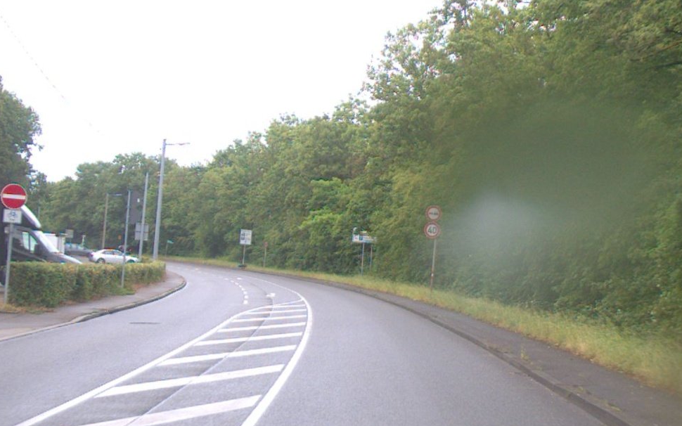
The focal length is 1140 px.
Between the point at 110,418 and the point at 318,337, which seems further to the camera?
the point at 318,337

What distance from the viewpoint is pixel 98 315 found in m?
29.8

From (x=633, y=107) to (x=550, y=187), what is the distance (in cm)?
398

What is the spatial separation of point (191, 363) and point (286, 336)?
704cm

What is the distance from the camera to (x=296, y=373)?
1632 centimetres

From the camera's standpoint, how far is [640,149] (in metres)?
24.7

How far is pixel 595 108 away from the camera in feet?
88.4

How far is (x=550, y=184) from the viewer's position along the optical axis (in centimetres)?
3230

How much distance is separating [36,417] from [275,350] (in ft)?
30.5

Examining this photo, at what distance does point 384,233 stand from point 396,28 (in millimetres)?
15267

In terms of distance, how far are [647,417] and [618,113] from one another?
18.1 meters

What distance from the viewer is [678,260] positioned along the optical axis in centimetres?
1917

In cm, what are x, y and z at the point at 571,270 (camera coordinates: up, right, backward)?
(-137, 571, -2781)

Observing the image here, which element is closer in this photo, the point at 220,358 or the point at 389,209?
the point at 220,358

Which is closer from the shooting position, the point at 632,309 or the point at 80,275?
the point at 632,309

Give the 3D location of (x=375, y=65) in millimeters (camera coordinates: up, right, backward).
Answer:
(9192, 2280, -74501)

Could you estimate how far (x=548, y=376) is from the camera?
50.4ft

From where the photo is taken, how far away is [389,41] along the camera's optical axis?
246 feet

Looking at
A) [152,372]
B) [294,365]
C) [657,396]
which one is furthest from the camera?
[294,365]

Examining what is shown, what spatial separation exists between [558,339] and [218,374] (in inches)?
333

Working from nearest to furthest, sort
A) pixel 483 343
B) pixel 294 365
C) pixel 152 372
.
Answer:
1. pixel 152 372
2. pixel 294 365
3. pixel 483 343

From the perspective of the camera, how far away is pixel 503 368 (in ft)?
57.7

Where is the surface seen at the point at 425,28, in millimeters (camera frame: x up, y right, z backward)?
(11388, 5485, -73907)
